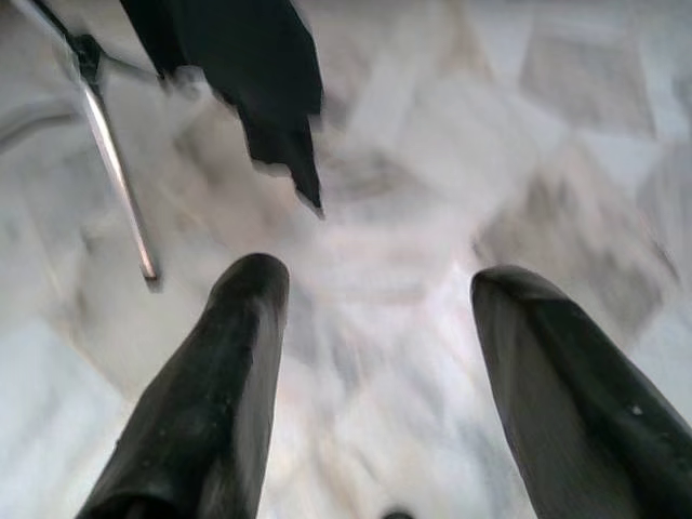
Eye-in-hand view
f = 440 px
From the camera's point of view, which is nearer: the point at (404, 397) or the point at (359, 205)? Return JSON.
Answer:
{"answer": "point at (404, 397)"}
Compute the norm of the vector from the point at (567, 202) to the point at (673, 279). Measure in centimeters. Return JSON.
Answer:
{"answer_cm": 22.2}
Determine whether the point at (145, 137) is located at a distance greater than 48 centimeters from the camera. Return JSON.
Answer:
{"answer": true}
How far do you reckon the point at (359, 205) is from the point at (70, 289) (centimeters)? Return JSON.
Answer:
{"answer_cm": 56.3}
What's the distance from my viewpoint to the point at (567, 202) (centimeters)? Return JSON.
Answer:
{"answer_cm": 83.6}
